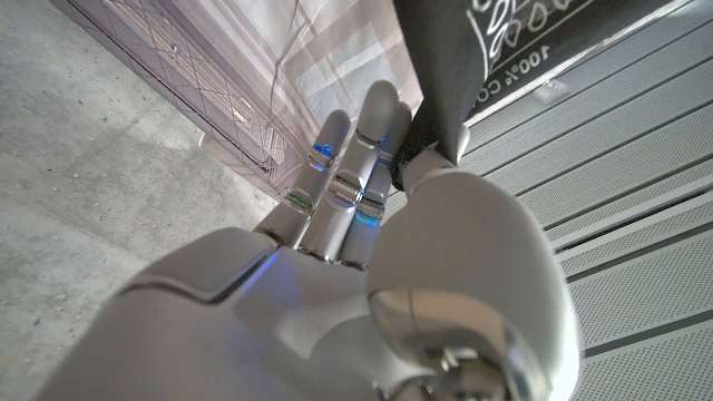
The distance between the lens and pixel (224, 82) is 45.2 cm.
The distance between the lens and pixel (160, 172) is 50.8 cm.
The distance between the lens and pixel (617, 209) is 92.4 cm.
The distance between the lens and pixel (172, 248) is 47.0 cm.
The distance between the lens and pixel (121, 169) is 44.0 cm.
